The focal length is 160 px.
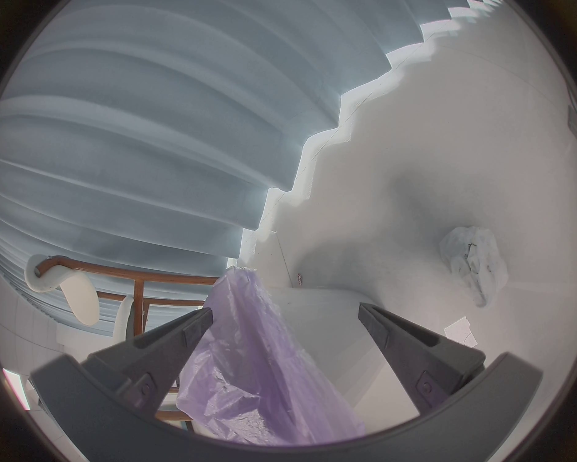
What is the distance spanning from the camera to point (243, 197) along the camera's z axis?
1.721 ft

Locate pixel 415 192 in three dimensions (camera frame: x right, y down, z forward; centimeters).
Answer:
(22.8, -6.9, 23.3)

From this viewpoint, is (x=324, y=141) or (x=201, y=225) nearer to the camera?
(x=324, y=141)

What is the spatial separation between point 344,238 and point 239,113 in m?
0.40

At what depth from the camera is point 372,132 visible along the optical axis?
1.056 feet

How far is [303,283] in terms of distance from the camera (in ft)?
1.25

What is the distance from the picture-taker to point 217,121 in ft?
1.02

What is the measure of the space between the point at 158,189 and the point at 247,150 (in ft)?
0.93

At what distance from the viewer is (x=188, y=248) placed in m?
0.53

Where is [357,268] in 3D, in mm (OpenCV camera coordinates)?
(135, 74, 295)

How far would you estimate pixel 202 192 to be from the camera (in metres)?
0.44

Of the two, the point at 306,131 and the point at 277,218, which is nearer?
the point at 306,131

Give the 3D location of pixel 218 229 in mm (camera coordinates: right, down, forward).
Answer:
(-274, -5, 587)

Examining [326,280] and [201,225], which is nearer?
[326,280]

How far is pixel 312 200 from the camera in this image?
427mm

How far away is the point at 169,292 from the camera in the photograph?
0.66m

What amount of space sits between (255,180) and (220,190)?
0.12 m

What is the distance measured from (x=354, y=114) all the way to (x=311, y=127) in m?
0.13

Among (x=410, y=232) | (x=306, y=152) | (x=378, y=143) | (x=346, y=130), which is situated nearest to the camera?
(x=410, y=232)

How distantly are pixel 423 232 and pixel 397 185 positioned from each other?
4.05 inches

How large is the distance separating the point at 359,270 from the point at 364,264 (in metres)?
0.01

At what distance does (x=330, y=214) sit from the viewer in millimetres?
373

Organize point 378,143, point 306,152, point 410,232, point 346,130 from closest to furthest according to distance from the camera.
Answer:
point 410,232, point 378,143, point 346,130, point 306,152
